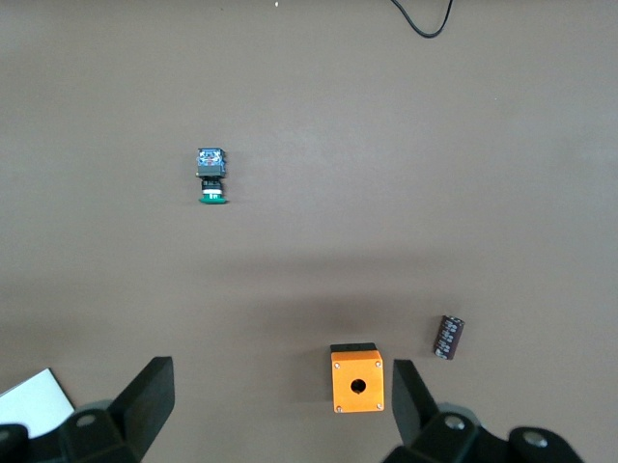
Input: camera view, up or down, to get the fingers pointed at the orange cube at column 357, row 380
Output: down
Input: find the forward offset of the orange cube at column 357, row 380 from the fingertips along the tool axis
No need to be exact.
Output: 362 mm
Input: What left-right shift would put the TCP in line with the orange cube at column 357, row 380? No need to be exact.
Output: right 82 mm
